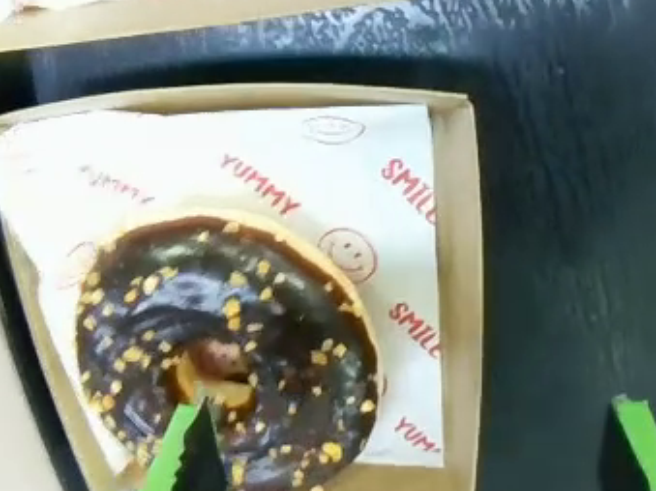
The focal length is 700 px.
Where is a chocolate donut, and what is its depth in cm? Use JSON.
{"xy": [204, 306], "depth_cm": 16.6}
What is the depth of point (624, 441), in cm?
11.7
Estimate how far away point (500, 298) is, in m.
0.201
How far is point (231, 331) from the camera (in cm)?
16.8
